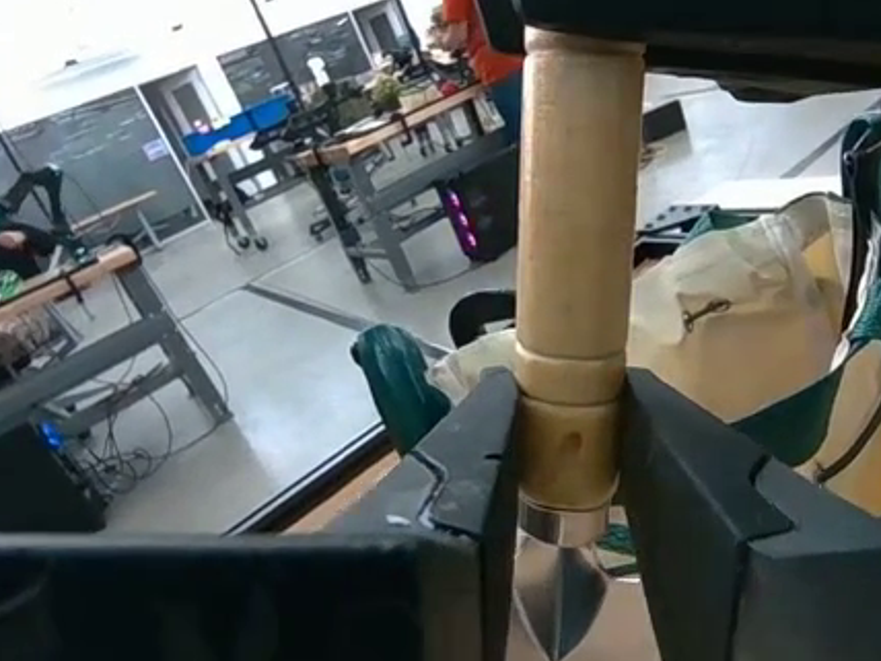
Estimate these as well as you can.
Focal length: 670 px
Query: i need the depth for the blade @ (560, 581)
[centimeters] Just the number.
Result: 11.1
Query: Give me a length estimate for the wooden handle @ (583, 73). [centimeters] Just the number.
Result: 7.0
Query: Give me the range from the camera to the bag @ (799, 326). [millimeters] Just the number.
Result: 285
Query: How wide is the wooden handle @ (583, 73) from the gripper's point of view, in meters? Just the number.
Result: 0.017
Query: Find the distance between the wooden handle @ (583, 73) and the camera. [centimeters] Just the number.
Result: 9.2
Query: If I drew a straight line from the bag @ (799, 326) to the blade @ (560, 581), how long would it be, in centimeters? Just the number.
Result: 21.2
